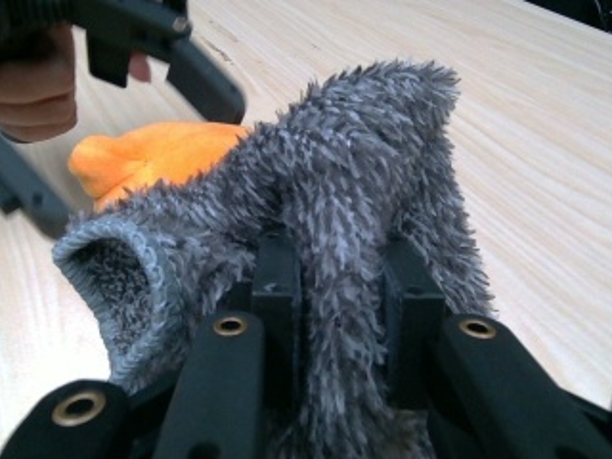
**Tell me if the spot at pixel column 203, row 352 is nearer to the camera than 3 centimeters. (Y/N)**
N

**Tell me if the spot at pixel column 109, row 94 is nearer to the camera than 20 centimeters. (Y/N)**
N

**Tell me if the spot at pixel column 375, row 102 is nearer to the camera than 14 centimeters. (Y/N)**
Y

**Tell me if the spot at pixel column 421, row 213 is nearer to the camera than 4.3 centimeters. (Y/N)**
N

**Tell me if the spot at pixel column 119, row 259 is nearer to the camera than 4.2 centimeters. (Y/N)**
N

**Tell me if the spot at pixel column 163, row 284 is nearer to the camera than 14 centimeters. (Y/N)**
Y

